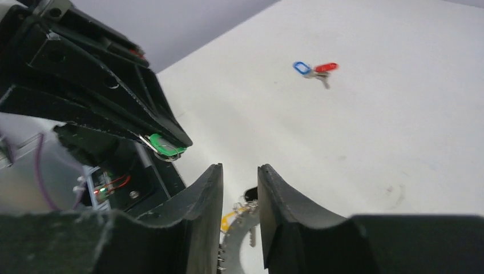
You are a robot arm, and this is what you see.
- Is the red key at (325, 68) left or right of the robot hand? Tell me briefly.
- Right!
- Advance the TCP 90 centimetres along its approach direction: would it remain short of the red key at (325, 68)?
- no
